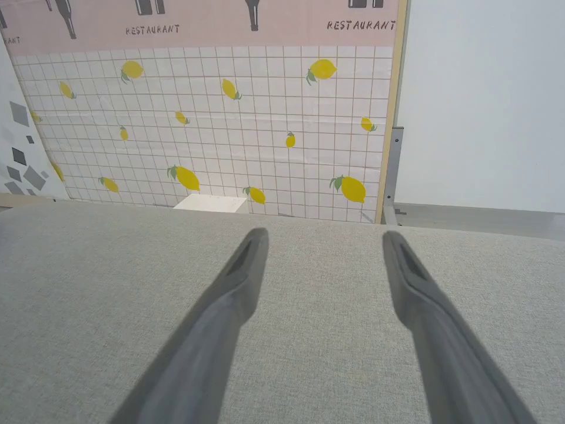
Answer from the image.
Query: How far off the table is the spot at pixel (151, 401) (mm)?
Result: 173
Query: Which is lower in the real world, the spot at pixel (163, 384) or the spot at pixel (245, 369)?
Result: spot at pixel (245, 369)
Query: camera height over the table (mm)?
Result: 227
